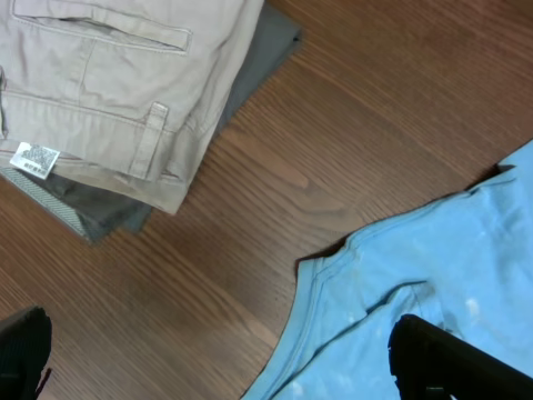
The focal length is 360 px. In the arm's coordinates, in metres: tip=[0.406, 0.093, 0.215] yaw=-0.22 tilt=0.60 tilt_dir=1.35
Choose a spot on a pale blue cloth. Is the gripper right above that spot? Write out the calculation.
Pale blue cloth: pixel (464, 262)
Where the gripper would land: (222, 276)
Error right in the image ≈ 0.209 m
Error up in the image ≈ 0.014 m
Image right, in the arm's axes = (cos(yaw), sin(yaw)) = (cos(-0.22), sin(-0.22)) = (0.976, -0.218)
Image up, in the arm's axes = (-sin(yaw), cos(yaw)) = (0.218, 0.976)
Move = error right × image right + error up × image up = 0.209 × (0.976, -0.218) + 0.014 × (0.218, 0.976) = (0.207, -0.032) m
New position = tip + move = (0.406, 0.093) + (0.207, -0.032) = (0.613, 0.061) m
Distance to move = √(0.207² + (-0.032)²) = 0.209 m
Lined up (within 0.02 m)? 0.209 ≥ 0.02, so no
